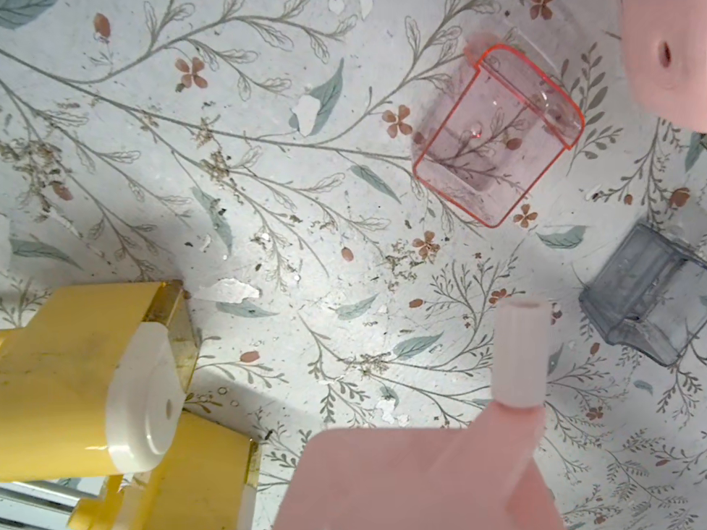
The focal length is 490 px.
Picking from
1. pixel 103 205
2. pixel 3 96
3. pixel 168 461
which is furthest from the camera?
pixel 168 461

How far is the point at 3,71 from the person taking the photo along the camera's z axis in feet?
0.719

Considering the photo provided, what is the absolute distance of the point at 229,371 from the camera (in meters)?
0.298

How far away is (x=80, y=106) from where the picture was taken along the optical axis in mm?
225

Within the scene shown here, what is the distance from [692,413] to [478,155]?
27.8 centimetres

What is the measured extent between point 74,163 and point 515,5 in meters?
0.200

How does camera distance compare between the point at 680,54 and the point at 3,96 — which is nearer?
the point at 680,54

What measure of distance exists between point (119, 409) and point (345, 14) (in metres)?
0.171

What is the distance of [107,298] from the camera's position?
0.248 m

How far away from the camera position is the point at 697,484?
15.24 inches

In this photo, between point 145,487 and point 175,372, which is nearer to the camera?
point 175,372

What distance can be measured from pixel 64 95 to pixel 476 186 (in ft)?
0.590

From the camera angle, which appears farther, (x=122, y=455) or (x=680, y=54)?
(x=122, y=455)

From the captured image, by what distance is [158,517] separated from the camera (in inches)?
10.11

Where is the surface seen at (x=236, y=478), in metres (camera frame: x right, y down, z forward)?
(-0.066, 0.118, 0.294)

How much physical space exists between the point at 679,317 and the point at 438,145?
197 millimetres

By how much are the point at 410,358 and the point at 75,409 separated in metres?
0.170

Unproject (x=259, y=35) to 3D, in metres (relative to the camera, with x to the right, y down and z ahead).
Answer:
(-0.036, -0.086, 0.212)

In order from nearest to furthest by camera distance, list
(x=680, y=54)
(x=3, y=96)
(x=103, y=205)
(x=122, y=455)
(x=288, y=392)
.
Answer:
(x=680, y=54), (x=122, y=455), (x=3, y=96), (x=103, y=205), (x=288, y=392)

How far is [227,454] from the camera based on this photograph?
30.1 cm

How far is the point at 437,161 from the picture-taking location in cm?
23.7

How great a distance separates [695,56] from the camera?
0.142 meters

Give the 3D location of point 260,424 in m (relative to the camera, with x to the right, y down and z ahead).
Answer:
(-0.057, 0.097, 0.320)
